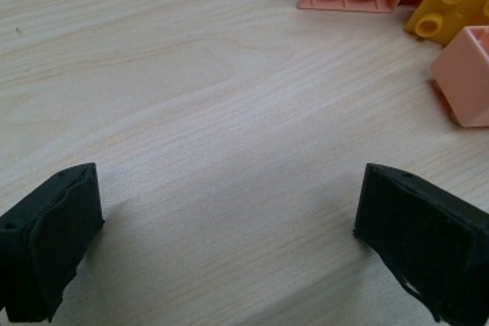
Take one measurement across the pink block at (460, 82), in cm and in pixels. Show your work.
Actual size ≈ 3.4 cm
Edge pixels: (460, 31), (460, 124)
Size in pixels = 124 - 31 = 93 px
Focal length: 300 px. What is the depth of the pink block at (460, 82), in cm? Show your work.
Distance = focal length * actual size / size in pixels = 300 * 3.4 / 93 = 11.0 cm
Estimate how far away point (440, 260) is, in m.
0.062
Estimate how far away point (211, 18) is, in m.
0.149
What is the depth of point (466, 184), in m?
0.105
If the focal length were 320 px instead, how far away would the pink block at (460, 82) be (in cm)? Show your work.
Distance = focal length * actual size / size in pixels = 320 * 3.4 / 93 = 11.7 cm
